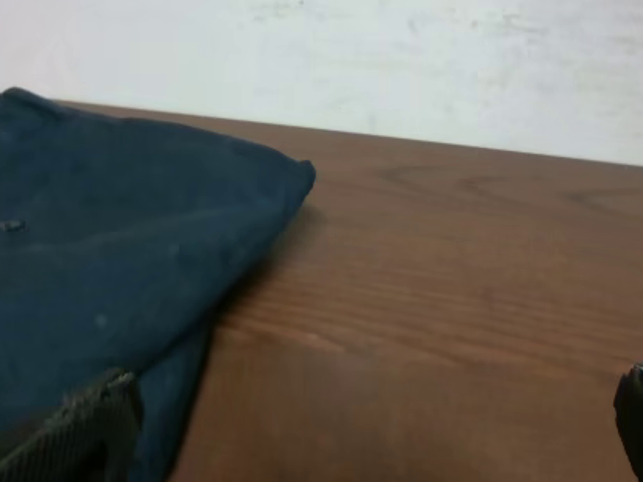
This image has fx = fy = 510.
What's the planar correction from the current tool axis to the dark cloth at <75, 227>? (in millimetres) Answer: Left: 182 millimetres / down: 66 millimetres
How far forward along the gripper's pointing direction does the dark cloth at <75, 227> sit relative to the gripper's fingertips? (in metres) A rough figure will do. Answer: ~0.19 metres
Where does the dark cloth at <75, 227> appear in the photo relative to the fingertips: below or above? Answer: Above
